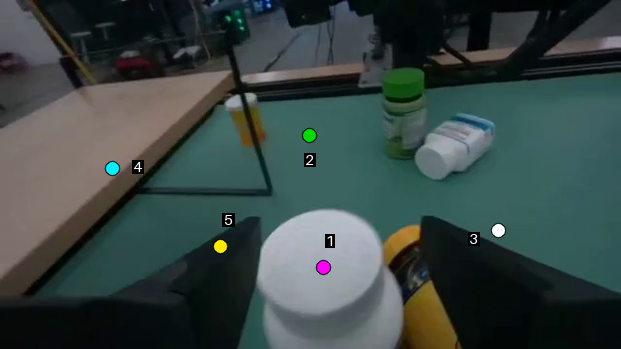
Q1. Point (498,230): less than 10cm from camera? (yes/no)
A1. No.

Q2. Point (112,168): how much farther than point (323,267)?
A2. Approximately 6.3cm.

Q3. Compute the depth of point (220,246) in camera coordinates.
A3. Approximately 8.2cm.

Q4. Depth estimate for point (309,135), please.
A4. Approximately 46.3cm.

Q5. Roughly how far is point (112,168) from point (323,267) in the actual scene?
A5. Approximately 14.3cm.

